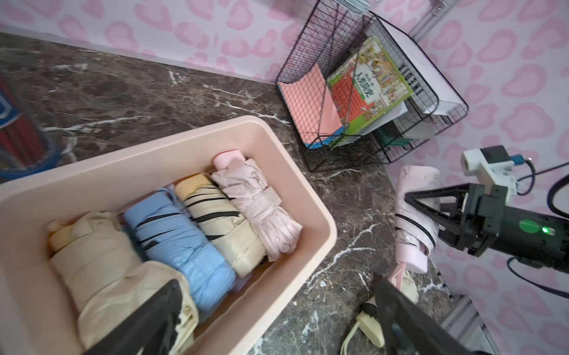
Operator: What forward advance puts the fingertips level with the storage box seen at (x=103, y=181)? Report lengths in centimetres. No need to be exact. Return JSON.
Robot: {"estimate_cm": 12}
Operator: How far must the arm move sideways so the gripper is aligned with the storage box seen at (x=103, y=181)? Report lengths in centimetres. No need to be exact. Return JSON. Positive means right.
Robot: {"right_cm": -18}
